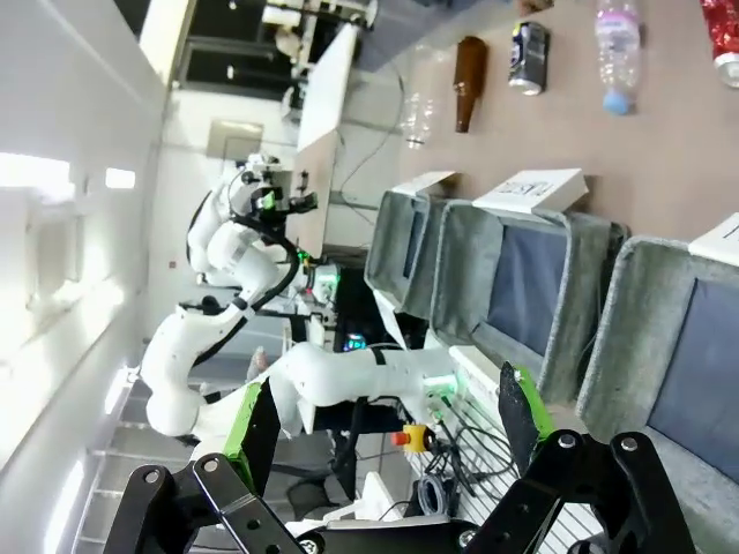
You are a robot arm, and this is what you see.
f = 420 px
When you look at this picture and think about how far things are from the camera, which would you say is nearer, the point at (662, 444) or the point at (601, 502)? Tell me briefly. Looks like the point at (601, 502).
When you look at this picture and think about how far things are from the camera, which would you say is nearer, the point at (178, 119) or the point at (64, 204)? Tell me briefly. Looks like the point at (64, 204).
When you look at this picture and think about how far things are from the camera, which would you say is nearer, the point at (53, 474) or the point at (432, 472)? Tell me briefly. Looks like the point at (432, 472).
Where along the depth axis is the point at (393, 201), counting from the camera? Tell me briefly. Looks like 947 mm.
